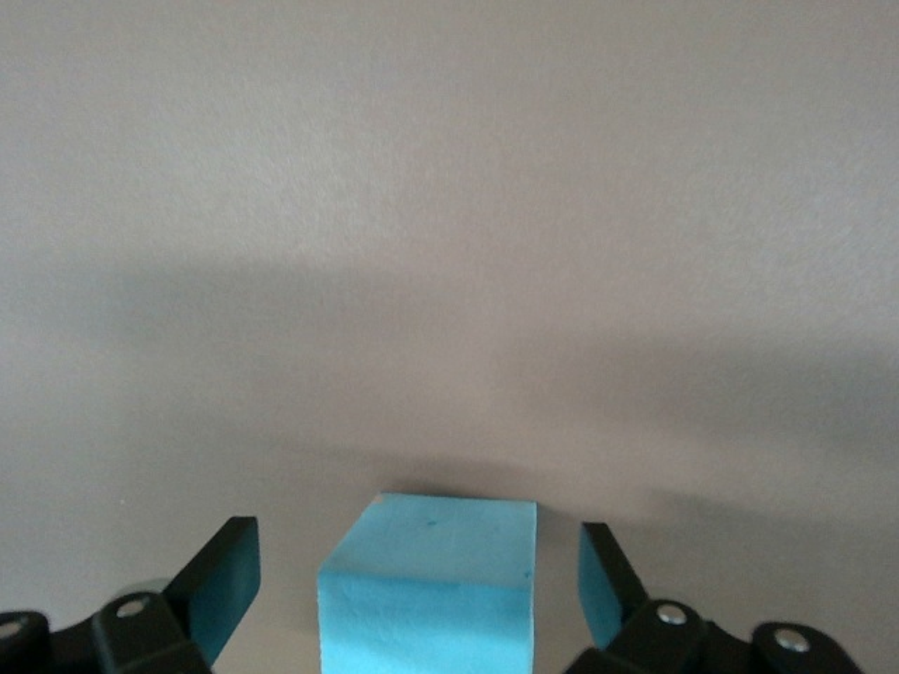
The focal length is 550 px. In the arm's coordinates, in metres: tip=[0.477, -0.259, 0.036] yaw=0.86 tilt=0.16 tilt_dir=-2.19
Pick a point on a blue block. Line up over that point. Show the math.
Blue block: at (426, 589)
Where the gripper would land: (419, 548)
Error right in the image: about 0.005 m
Error up in the image: about -0.004 m
Image right, in the arm's axes = (cos(yaw), sin(yaw)) = (cos(0.86), sin(0.86)) = (0.652, 0.758)
Image up, in the arm's axes = (-sin(yaw), cos(yaw)) = (-0.758, 0.652)
Move = error right * image right + error up * image up = 0.005 * (0.652, 0.758) + (-0.004) * (-0.758, 0.652) = (0.006, 0.001) m
New position = tip + move = (0.477, -0.259) + (0.006, 0.001) = (0.483, -0.258) m
Length of the move = sqrt(0.006^2 + 0.001^2) = 0.006 m
Lined up before moving (within 0.02 m)? 0.006 < 0.02, so yes
